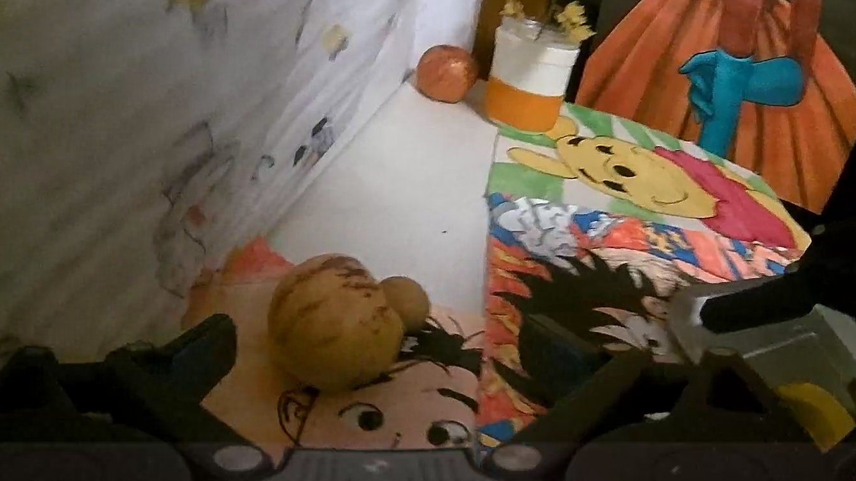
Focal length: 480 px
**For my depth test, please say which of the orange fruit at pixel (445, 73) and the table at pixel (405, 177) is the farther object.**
That's the orange fruit.

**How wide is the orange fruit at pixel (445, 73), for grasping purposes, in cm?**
About 6.1 cm across.

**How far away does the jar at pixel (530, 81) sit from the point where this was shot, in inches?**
Roughly 16.5 in from the viewpoint.

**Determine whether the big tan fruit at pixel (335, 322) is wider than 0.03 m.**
yes

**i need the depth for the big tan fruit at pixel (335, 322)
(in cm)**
I'd estimate 16.0 cm.

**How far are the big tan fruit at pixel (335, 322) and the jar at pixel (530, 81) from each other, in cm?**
Estimated: 34.2 cm.

